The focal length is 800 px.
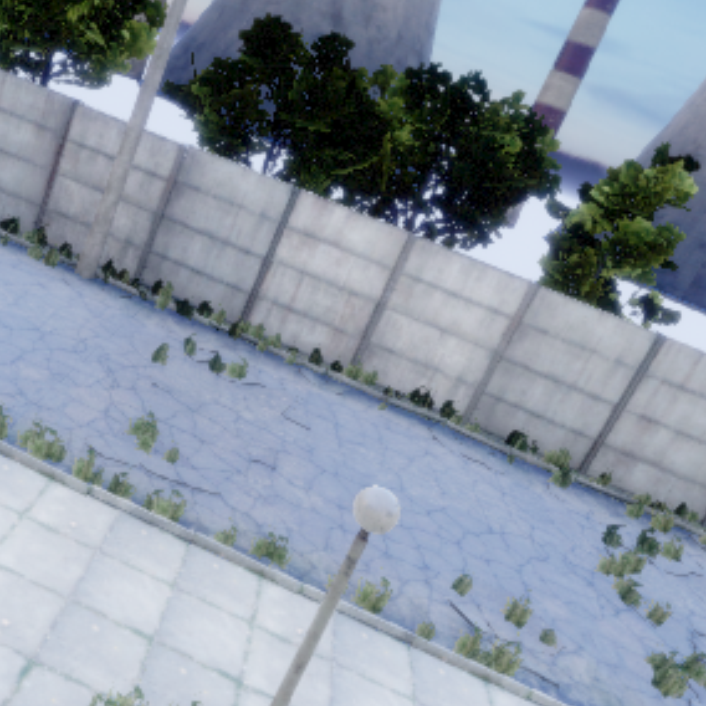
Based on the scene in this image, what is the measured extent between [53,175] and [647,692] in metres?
15.7

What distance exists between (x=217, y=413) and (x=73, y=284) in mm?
5449

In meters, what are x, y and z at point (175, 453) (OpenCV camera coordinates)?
(-2.77, 1.51, 11.98)

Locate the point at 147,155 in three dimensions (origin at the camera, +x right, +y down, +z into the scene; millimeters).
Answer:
(-4987, -4788, 18287)

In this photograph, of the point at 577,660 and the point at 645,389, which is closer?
the point at 577,660

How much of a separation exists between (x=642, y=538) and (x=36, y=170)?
1565 cm

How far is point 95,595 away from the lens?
28.3 ft

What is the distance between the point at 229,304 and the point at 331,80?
261 inches

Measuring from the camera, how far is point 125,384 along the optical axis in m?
13.8

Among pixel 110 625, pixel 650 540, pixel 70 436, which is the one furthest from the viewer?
pixel 650 540

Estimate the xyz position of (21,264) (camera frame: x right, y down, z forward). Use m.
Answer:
(-7.63, -2.01, 16.99)

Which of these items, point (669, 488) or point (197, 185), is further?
point (669, 488)

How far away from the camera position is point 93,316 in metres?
16.0

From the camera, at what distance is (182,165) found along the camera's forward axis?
60.9 ft

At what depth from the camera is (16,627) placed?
7635 millimetres

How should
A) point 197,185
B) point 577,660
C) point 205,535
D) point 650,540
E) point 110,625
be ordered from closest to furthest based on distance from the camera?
point 110,625 < point 205,535 < point 577,660 < point 650,540 < point 197,185

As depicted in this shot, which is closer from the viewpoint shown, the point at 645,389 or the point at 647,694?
the point at 647,694

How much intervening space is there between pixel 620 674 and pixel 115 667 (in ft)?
25.3

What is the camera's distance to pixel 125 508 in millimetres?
10265

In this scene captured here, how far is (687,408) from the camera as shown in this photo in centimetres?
2020

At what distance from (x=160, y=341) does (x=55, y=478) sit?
6.61 metres

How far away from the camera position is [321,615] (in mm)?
6012

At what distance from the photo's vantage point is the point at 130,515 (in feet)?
33.8
